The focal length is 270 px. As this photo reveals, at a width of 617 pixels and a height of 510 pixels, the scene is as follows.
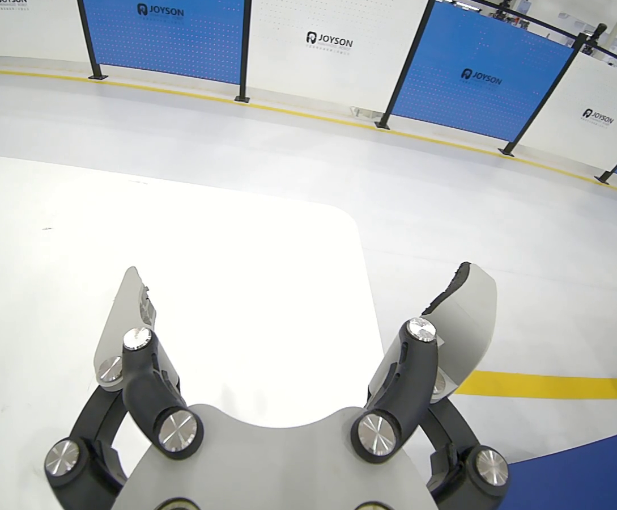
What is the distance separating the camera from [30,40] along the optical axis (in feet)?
6.72

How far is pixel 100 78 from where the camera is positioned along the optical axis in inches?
89.90

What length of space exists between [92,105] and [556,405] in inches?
136.92

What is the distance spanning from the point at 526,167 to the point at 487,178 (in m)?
0.82

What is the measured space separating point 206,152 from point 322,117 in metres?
1.34

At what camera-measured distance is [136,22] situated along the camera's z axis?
2.01 metres

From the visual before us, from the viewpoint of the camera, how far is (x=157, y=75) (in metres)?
2.31

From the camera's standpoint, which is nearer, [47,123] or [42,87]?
[47,123]

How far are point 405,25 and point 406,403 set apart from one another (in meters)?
2.93

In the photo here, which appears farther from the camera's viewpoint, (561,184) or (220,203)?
(561,184)

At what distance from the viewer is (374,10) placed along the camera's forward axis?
6.720ft

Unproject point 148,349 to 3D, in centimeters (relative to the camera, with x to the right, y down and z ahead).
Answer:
(-4.8, 2.8, 7.7)

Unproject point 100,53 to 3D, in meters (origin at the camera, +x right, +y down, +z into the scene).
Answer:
(-1.905, -1.837, 2.158)

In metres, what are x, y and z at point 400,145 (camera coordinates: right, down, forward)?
(0.836, -1.030, 2.556)

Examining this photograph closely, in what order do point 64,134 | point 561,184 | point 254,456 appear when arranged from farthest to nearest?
1. point 561,184
2. point 64,134
3. point 254,456

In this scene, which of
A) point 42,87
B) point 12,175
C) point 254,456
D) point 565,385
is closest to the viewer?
point 254,456

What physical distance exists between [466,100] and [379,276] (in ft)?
7.59

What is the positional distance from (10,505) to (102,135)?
7.199 ft

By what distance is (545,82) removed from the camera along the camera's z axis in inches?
96.75

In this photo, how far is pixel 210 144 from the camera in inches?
73.26

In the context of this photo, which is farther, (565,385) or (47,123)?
(47,123)

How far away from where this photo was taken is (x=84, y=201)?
0.37 metres

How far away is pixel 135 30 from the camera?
6.720 feet
